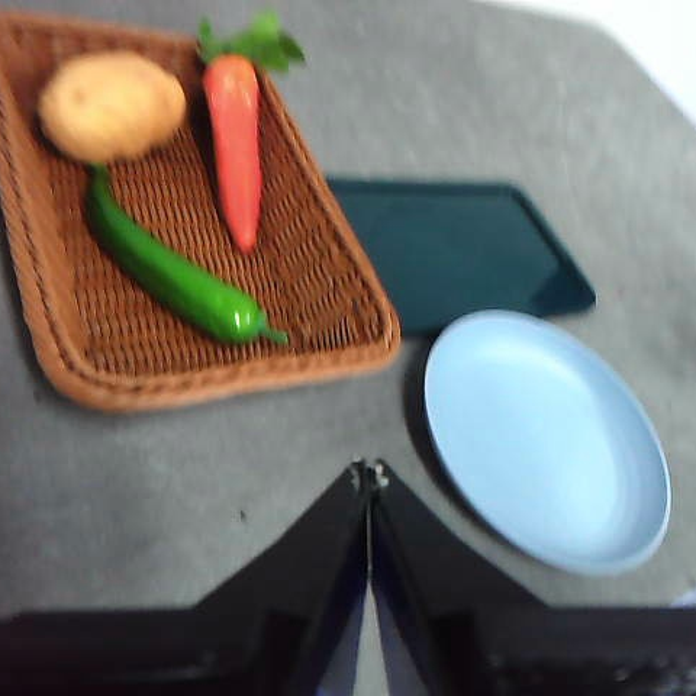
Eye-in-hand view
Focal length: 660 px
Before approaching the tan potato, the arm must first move 15.6 cm left and 7.0 cm up.
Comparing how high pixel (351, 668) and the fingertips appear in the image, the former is lower.
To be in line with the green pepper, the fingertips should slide 11.1 cm left.
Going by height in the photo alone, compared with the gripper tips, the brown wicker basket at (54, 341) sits higher.
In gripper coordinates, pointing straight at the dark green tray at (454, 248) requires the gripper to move down.
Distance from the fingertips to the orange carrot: 36.7 cm.
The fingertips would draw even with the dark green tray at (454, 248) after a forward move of 43.2 cm.
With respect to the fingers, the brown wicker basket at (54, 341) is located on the left.
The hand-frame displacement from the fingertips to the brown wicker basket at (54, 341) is 13.6 cm left, 2.6 cm down and 15.4 cm forward.
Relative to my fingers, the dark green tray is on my right.
